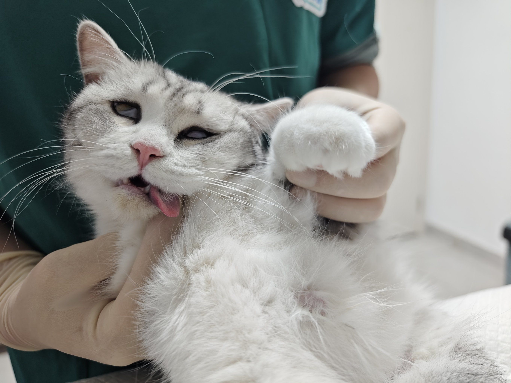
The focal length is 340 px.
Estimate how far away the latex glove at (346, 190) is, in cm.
27.2
